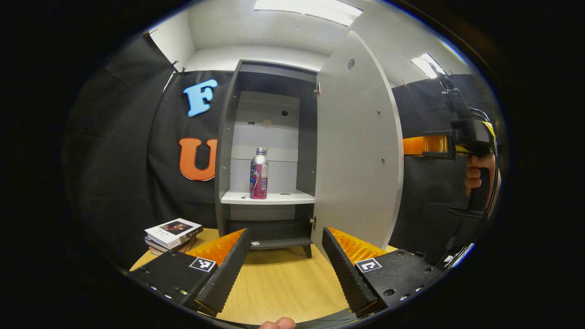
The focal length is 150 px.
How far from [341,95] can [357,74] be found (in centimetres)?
9.7

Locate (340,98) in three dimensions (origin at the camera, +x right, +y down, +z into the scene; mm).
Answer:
(149, -228, 382)

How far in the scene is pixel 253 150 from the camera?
70.8 cm

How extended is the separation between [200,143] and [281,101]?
1.877 ft

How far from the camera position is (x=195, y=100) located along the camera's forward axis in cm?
78.3

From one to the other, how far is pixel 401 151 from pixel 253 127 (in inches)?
26.32

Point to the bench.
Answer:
[283, 283]

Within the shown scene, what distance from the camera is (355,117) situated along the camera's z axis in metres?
0.323

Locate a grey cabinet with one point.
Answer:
(267, 151)

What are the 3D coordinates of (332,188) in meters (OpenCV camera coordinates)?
(0.121, 0.076, 0.418)

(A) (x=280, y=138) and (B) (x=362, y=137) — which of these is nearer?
(B) (x=362, y=137)

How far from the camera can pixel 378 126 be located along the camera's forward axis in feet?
0.822

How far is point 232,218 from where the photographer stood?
646 mm

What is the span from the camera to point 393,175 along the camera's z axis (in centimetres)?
21.3

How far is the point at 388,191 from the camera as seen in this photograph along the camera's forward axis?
0.220 m

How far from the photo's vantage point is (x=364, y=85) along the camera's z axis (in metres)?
0.274

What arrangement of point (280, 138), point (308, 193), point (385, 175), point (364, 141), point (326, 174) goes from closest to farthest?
point (385, 175), point (364, 141), point (326, 174), point (308, 193), point (280, 138)

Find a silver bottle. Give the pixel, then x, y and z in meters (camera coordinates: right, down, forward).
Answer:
[259,173], at (-0.106, 0.032, 0.476)

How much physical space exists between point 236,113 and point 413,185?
1370 mm

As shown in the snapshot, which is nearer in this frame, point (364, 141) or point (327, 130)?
point (364, 141)
